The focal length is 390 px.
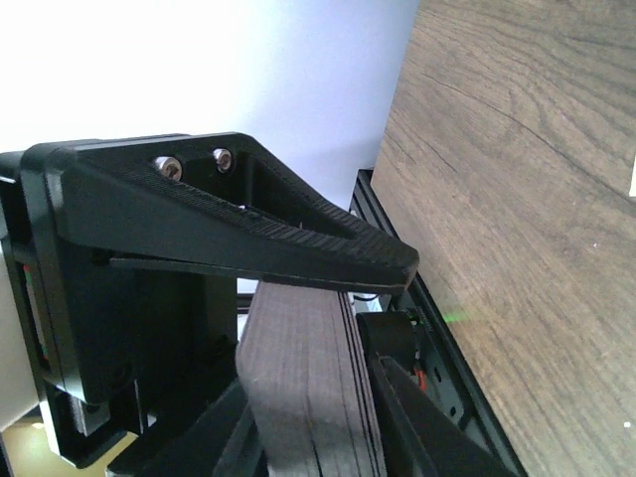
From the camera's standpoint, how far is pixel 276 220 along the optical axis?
116 mm

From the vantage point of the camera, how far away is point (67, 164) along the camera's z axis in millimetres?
80

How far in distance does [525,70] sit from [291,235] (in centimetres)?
27.1

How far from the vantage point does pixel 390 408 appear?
0.07 metres

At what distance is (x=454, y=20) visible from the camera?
1.194 feet

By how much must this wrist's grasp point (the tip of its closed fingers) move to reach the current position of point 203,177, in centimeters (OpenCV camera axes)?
(-3.4, -5.2, 1.5)

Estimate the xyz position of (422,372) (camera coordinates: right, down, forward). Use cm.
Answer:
(10.6, 13.3, 38.3)

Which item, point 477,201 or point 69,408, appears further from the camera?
point 477,201

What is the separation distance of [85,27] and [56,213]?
477 millimetres

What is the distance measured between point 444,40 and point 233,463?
0.42m

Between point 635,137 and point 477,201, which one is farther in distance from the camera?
point 477,201

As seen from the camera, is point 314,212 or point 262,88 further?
point 262,88

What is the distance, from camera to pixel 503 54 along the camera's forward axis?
29.7 cm

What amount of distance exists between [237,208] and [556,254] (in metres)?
0.23

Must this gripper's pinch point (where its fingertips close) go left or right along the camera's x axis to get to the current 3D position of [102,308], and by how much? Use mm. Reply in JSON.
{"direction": "left", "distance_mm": 59}

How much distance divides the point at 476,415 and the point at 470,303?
91mm

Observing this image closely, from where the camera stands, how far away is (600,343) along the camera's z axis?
0.21 m

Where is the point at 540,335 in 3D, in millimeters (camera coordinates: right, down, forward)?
(149, 64, 255)

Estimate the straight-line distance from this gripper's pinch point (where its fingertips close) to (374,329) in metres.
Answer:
0.29

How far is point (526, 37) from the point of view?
0.898ft

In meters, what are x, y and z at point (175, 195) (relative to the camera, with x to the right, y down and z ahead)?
(-0.030, -0.009, 0.083)

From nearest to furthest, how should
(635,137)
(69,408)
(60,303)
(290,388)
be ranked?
(290,388) → (60,303) → (69,408) → (635,137)

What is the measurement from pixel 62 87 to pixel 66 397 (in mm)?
490

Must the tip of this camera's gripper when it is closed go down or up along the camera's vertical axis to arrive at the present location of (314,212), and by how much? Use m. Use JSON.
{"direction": "up", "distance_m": 0.042}

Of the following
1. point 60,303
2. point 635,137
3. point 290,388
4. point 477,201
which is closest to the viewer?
point 290,388

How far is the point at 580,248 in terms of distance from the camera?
0.23 m

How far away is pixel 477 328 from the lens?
320 millimetres
